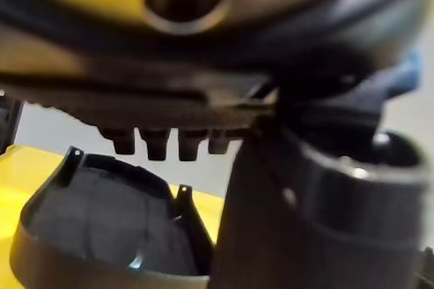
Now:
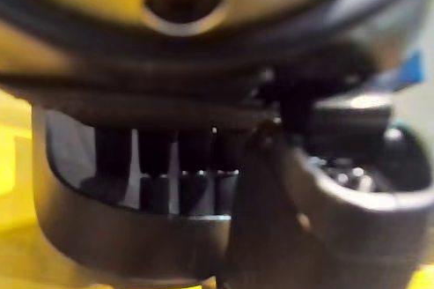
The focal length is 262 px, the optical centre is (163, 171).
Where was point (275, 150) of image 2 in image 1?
on the gripper
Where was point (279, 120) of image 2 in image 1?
on the gripper
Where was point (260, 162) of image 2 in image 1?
on the gripper
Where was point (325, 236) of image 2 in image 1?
on the gripper
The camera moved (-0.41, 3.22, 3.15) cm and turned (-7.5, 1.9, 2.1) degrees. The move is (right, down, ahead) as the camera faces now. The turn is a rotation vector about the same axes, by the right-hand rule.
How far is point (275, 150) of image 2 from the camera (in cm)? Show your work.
Match in image 1: it moves with the camera, so can't triangulate
Depth by eye ≈ 5.1 cm
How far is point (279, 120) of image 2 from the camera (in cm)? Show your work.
Match in image 1: it moves with the camera, so can't triangulate
Depth by eye ≈ 5.2 cm
